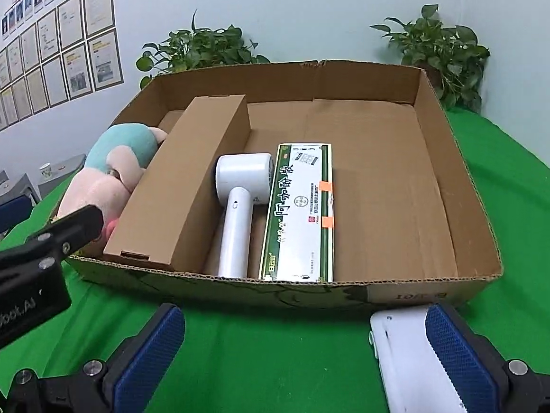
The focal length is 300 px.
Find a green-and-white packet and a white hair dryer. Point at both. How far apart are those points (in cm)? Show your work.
Green-and-white packet: pixel (304, 213), depth ~ 28.7 cm
White hair dryer: pixel (240, 194), depth ~ 30.1 cm
Gap in the image plane ~ 7.0 cm
Depth gap = 30.1 - 28.7 = 1.4 cm
Straight-line distance = sqrt(gap in the image plane**2 + depth gap**2) = sqrt(7.0**2 + 1.4**2) = 7.1 cm
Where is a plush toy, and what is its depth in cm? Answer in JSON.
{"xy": [114, 170], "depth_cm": 26.8}
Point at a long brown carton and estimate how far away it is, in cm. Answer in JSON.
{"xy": [190, 180], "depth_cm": 28.7}
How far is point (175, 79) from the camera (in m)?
0.419
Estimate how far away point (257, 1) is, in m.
1.042
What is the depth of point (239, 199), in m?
0.299
